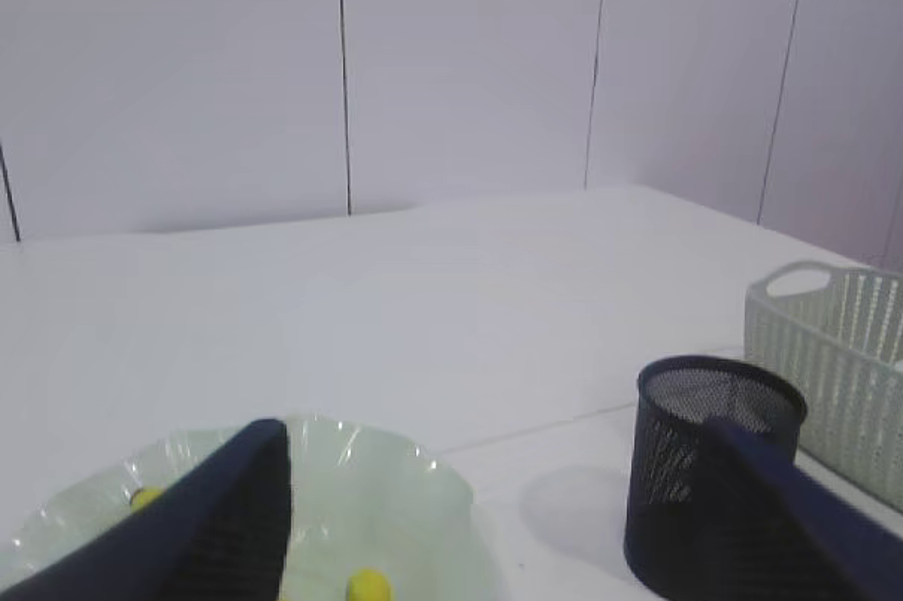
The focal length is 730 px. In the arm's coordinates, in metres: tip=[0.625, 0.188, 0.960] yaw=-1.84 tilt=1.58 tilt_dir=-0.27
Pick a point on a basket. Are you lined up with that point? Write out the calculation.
Basket: at (864, 376)
Going straight down, the gripper lands: below the picture
Offset right in the picture: about 0.236 m
Offset up in the picture: about 0.293 m
Picture right, in the arm's axes = (cos(yaw), sin(yaw)) = (cos(-1.84), sin(-1.84)) = (-0.266, -0.964)
Picture up, in the arm's axes = (-sin(yaw), cos(yaw)) = (0.964, -0.266)
Move = offset right * picture right + offset up * picture up = 0.236 * (-0.266, -0.964) + 0.293 * (0.964, -0.266) = (0.220, -0.305) m
Goal = tip + move = (0.625, 0.188) + (0.220, -0.305) = (0.845, -0.117) m
Length of the move = sqrt(0.220^2 + (-0.305)^2) = 0.376 m
Lined up (within 0.02 m)? 0.376 >= 0.02, so no
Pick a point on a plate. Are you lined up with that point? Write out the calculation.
Plate: at (402, 495)
Going straight down, the gripper lands: below the picture
Offset right in the picture: about -0.034 m
Offset up in the picture: about 0.237 m
Picture right, in the arm's axes = (cos(yaw), sin(yaw)) = (cos(-1.84), sin(-1.84)) = (-0.266, -0.964)
Picture up, in the arm's axes = (-sin(yaw), cos(yaw)) = (0.964, -0.266)
Move = offset right * picture right + offset up * picture up = -0.034 * (-0.266, -0.964) + 0.237 * (0.964, -0.266) = (0.238, -0.030) m
Goal = tip + move = (0.625, 0.188) + (0.238, -0.030) = (0.863, 0.158) m
Length of the move = sqrt(0.238^2 + (-0.030)^2) = 0.240 m
Lined up (within 0.02 m)? 0.240 >= 0.02, so no
